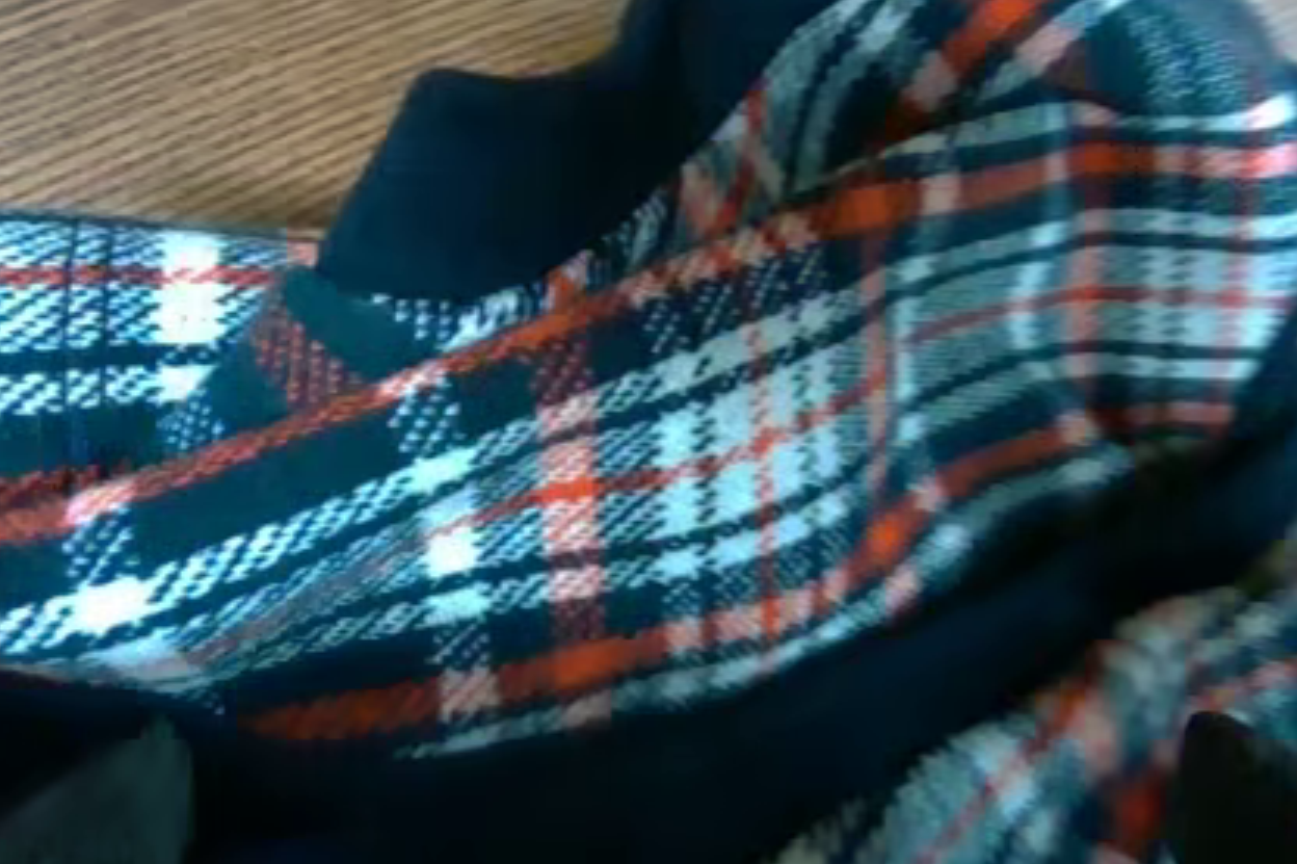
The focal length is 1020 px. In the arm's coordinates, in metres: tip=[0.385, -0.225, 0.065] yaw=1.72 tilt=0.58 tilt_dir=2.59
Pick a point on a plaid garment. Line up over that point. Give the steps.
Plaid garment: pixel (550, 500)
Spot straight below the gripper: (588, 681)
Offset right in the picture ≈ -0.004 m
Offset up in the picture ≈ 0.022 m
Picture right, in the arm's axes = (cos(yaw), sin(yaw)) = (cos(1.72), sin(1.72)) = (-0.149, 0.989)
Picture up, in the arm's axes = (-sin(yaw), cos(yaw)) = (-0.989, -0.149)
Move = offset right × picture right + offset up × picture up = -0.004 × (-0.149, 0.989) + 0.022 × (-0.989, -0.149) = (-0.021, -0.007) m
Goal = tip + move = (0.385, -0.225) + (-0.021, -0.007) = (0.364, -0.232) m
Length of the move = √((-0.021)² + (-0.007)²) = 0.022 m
Lined up before moving (within 0.02 m)? 0.022 ≥ 0.02, so no
